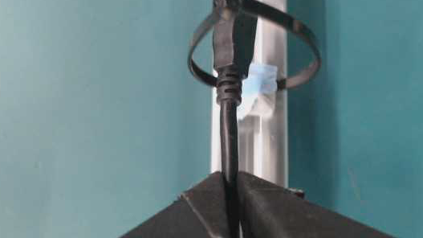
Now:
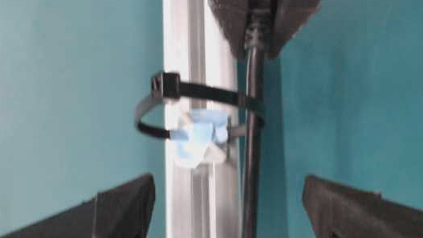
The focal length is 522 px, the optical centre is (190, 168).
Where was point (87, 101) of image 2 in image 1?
[131, 61]
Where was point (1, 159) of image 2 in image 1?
[43, 115]
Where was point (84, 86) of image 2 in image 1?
[129, 46]
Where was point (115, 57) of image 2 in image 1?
[160, 19]
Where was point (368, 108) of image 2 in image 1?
[416, 74]
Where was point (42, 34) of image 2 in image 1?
out of view
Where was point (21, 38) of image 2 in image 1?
out of view
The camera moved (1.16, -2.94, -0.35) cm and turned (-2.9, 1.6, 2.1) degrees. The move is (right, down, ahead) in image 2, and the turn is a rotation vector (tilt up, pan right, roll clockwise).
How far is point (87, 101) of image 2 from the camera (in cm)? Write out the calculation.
In image 1: (131, 61)
Lens distortion: small
With the camera's turn undone = (131, 61) rotated by (2.9, -1.6, -2.1) degrees = (111, 35)
Parallax in y = 35 - 101 = -66 px
Pixels from centre = 35 - 168 = -133 px
Depth = (focal length * move down - pixels from centre * move ahead) / parallax = (522 * (-2.94) - (-133) * (-0.35)) / (-66) = (-1534.68 - 46.55) / (-66) = -1581.23 / (-66) = 24.0 cm
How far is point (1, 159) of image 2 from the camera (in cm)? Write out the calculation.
In image 1: (43, 115)
Lens distortion: small
With the camera's turn undone = (43, 115) rotated by (2.9, -1.6, -2.1) degrees = (24, 93)
Parallax in y = 93 - 159 = -66 px
Pixels from centre = 93 - 168 = -75 px
Depth = (focal length * move down - pixels from centre * move ahead) / parallax = (522 * (-2.94) - (-75) * (-0.35)) / (-66) = (-1534.68 - 26.25) / (-66) = -1560.93 / (-66) = 23.7 cm
